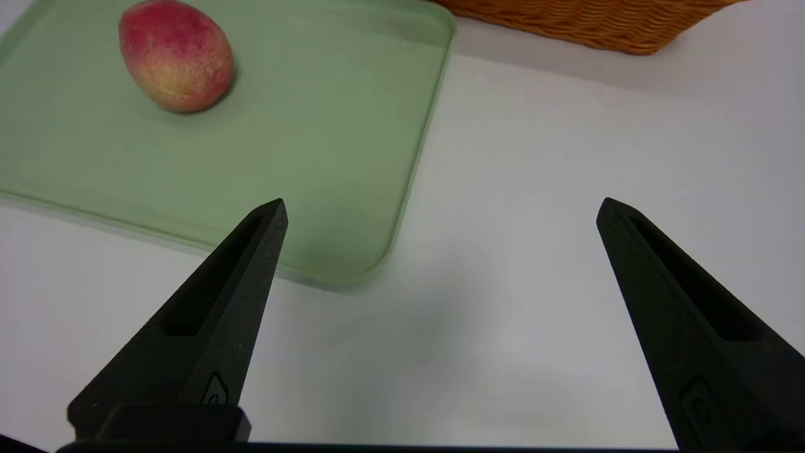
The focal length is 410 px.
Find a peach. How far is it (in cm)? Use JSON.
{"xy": [174, 44], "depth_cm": 27.5}
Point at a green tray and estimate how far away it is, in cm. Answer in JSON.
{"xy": [309, 139], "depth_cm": 31.5}
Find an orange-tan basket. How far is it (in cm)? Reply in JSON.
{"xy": [627, 26], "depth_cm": 32.1}
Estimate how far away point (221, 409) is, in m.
0.058
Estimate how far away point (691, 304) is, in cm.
7.8
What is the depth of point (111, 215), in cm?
29.0
